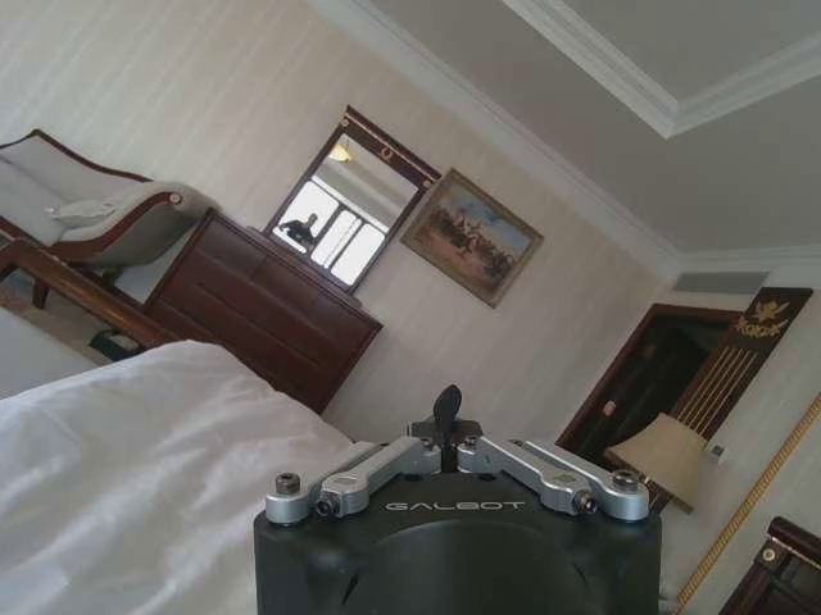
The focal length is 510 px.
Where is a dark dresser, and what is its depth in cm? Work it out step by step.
Location: (235, 291)
Opposite edges: (178, 256), (349, 370)
Size in the image = √((349 − 178)² + (370 − 256)²) = 206 px
Actual size ≈ 112.1 cm
Distance from the camera = focal length × actual size ÷ size in the image = 510 × 112.1 ÷ 206 = 277.5 cm
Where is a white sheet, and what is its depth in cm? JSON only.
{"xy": [141, 461], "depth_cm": 69.5}
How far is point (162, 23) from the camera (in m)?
3.06
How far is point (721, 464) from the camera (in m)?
2.33
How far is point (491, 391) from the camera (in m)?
3.54
